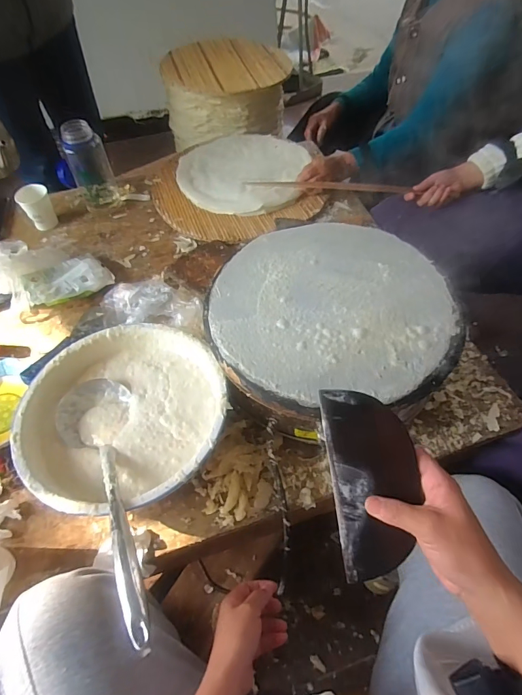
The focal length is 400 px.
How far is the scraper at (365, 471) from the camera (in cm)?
36.6
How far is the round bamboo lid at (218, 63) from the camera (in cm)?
118.4
